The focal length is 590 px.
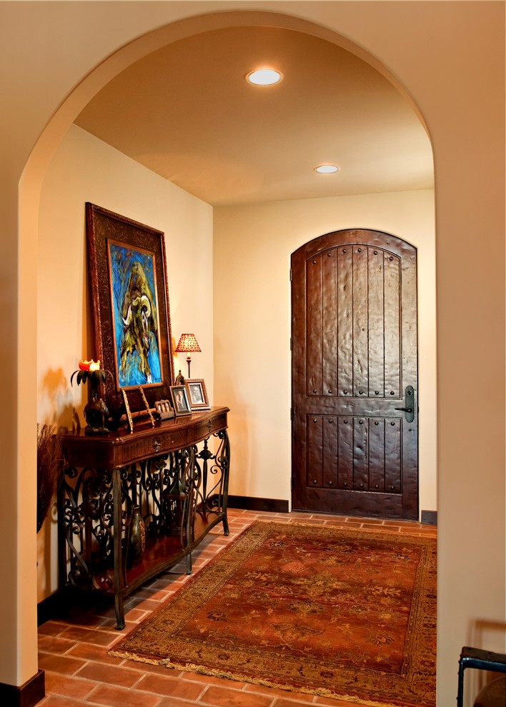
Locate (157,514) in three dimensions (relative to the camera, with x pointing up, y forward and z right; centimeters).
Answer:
(-120, 441, -71)

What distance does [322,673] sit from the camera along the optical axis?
2658 mm

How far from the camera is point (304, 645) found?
9.53 feet

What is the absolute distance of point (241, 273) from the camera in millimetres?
5562

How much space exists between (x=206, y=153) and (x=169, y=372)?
163 centimetres

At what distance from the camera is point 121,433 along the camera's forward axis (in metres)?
3.32

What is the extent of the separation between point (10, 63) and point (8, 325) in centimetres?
107

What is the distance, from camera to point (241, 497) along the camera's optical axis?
5516mm

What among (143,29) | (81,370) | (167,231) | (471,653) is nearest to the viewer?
(471,653)

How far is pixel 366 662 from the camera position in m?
2.75

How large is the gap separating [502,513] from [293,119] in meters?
2.62

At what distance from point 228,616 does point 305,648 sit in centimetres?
51

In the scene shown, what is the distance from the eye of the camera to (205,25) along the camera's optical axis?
2150 millimetres

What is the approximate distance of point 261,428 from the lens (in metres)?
5.49

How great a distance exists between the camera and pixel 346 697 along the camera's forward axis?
2.48 m

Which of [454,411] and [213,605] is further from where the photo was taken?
[213,605]

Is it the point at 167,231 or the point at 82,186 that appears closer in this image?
the point at 82,186

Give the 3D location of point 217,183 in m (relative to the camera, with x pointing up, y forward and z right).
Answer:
(1.39, 4.85, -0.29)

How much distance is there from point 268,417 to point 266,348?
63cm

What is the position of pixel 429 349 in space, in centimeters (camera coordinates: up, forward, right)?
(3, 502, 150)

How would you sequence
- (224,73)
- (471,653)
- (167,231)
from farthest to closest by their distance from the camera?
1. (167,231)
2. (224,73)
3. (471,653)

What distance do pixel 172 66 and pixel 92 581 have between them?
8.84 feet

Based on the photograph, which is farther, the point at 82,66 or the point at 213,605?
the point at 213,605
